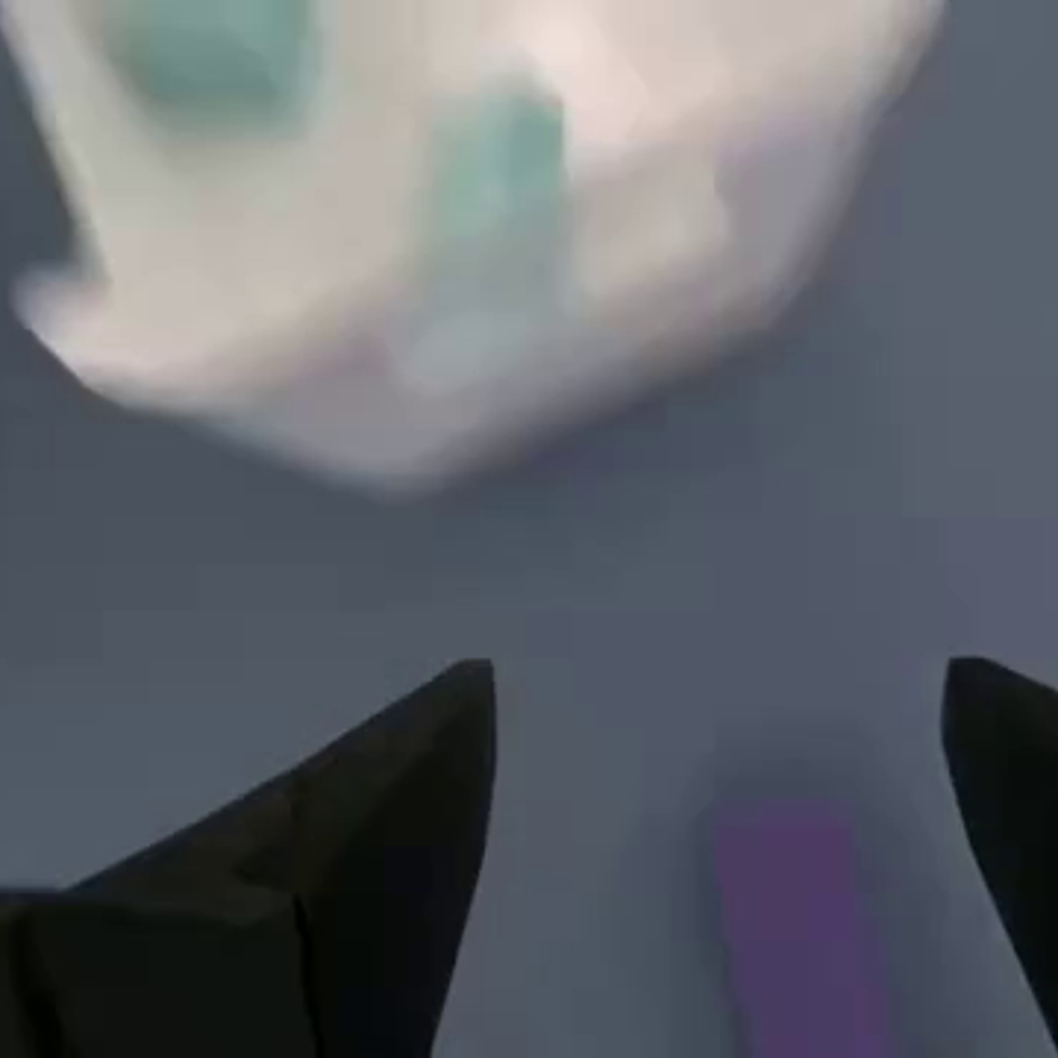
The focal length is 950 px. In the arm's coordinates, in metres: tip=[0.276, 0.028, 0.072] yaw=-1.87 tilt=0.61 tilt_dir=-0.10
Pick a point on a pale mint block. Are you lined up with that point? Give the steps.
Pale mint block: at (213, 57)
Spot straight below the gripper: (735, 724)
Error right in the image ≈ -0.107 m
Error up in the image ≈ 0.140 m
Image right, in the arm's axes = (cos(yaw), sin(yaw)) = (cos(-1.87), sin(-1.87)) = (-0.295, -0.956)
Image up, in the arm's axes = (-sin(yaw), cos(yaw)) = (0.956, -0.295)
Move = error right × image right + error up × image up = -0.107 × (-0.295, -0.956) + 0.140 × (0.956, -0.295) = (0.165, 0.061) m
New position = tip + move = (0.276, 0.028) + (0.165, 0.061) = (0.441, 0.089) m
Distance to move = √(0.165² + 0.061²) = 0.176 m
Lined up (within 0.02 m)? 0.176 ≥ 0.02, so no
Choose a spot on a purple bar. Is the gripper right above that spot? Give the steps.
Purple bar: at (800, 936)
Spot straight below the gripper: (735, 724)
Error right in the image ≈ 0.011 m
Error up in the image ≈ -0.035 m
Image right, in the arm's axes = (cos(yaw), sin(yaw)) = (cos(-1.87), sin(-1.87)) = (-0.295, -0.956)
Image up, in the arm's axes = (-sin(yaw), cos(yaw)) = (0.956, -0.295)
Move = error right × image right + error up × image up = 0.011 × (-0.295, -0.956) + (-0.035) × (0.956, -0.295) = (-0.037, 0.000) m
New position = tip + move = (0.276, 0.028) + (-0.037, 0.000) = (0.239, 0.028) m
Distance to move = √((-0.037)² + 0.000²) = 0.037 m
Lined up (within 0.02 m)? 0.037 ≥ 0.02, so no
